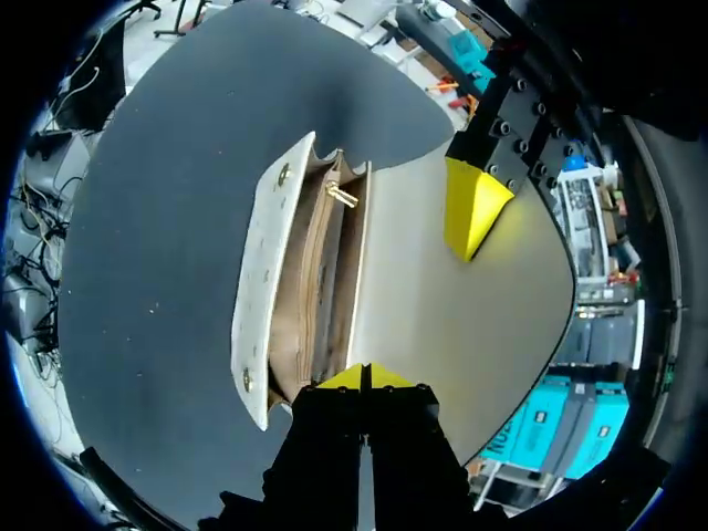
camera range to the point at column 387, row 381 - 9.2 cm
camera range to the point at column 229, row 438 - 19.7 cm
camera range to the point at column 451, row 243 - 9.8 cm
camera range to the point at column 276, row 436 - 23.7 cm
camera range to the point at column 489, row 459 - 63.3 cm
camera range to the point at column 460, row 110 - 236.0 cm
